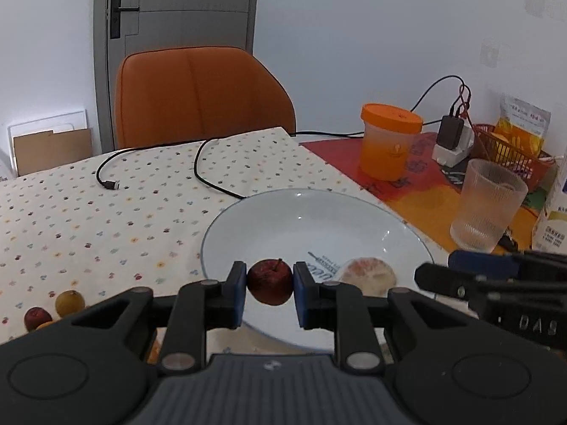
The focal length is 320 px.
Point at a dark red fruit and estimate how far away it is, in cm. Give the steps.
Position in the image: (269, 279)
Opposite edges: (269, 259), (269, 304)
Apparent span = 304 − 259 = 45 px
Real span ≈ 2.1 cm
Depth = focal length × real span ÷ apparent span = 320 × 2.1 ÷ 45 = 14.9 cm
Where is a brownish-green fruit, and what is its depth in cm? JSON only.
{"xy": [68, 302], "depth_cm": 20.3}
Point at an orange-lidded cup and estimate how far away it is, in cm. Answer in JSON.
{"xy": [391, 128], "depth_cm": 43.8}
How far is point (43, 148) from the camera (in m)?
1.283
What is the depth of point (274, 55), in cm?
153.3
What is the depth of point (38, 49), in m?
1.121
